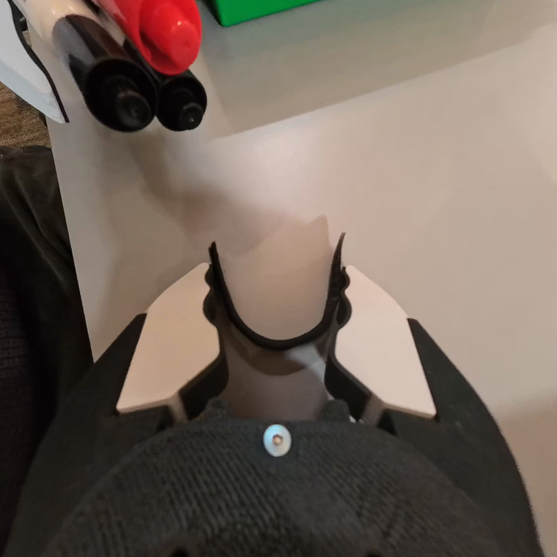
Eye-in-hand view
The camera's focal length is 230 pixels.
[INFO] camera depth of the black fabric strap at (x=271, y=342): 14 centimetres
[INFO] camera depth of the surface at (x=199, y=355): 7 centimetres
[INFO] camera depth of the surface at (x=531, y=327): 14 centimetres
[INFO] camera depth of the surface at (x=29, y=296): 18 centimetres
